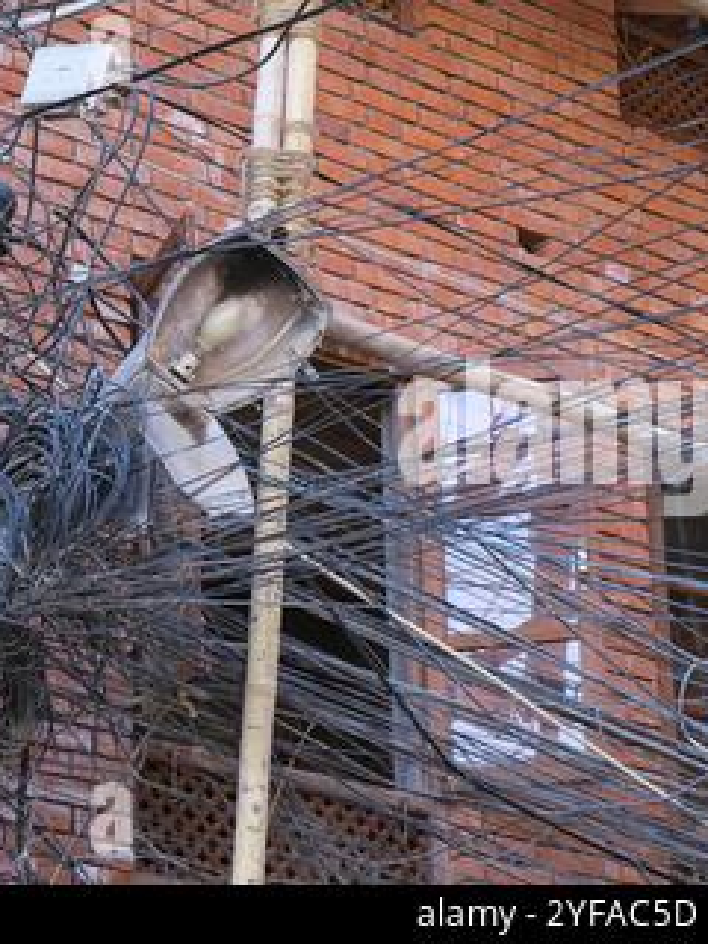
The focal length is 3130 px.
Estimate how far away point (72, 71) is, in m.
8.188
